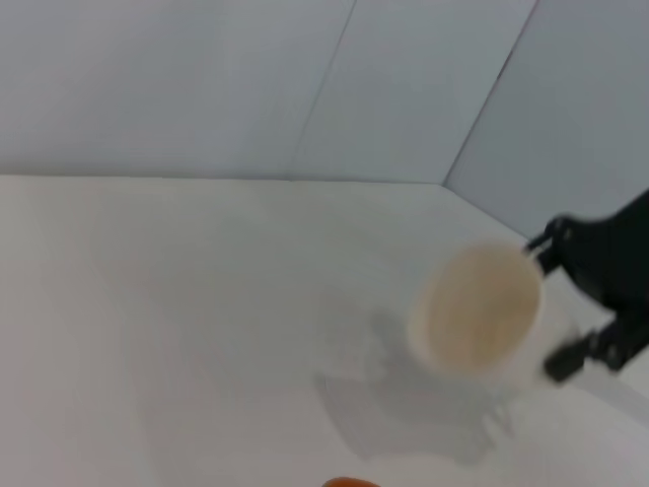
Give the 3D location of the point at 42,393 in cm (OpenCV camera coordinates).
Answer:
(-12.6, 6.7, 28.5)

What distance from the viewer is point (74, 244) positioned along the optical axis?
40.1cm

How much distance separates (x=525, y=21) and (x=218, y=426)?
31.86 inches

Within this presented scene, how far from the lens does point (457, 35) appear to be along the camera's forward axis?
787mm

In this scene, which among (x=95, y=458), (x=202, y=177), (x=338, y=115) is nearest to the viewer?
(x=95, y=458)

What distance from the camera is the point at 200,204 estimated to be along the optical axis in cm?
53.6

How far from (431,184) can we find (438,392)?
0.595 m

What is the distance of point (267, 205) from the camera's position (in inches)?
23.64

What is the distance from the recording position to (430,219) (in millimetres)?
805

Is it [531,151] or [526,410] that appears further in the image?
[531,151]

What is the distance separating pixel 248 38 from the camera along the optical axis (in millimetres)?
540

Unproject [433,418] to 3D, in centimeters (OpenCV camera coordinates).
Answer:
(7.6, 11.3, 40.7)

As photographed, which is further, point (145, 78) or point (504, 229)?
point (504, 229)

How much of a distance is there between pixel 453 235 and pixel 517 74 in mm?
305

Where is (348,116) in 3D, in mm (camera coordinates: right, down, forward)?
(35, -150, 713)

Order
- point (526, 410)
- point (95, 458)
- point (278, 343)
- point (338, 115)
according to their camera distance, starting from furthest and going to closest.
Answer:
point (338, 115) > point (526, 410) > point (278, 343) > point (95, 458)

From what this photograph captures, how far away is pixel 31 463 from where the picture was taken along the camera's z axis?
252mm

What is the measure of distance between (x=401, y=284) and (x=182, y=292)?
9.40 inches

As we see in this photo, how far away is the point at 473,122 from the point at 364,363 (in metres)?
0.641

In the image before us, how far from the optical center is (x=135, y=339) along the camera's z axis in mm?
345

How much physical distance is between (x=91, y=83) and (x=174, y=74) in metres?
0.072

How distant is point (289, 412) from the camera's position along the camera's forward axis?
0.348 meters

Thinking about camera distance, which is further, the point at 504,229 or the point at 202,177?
the point at 504,229
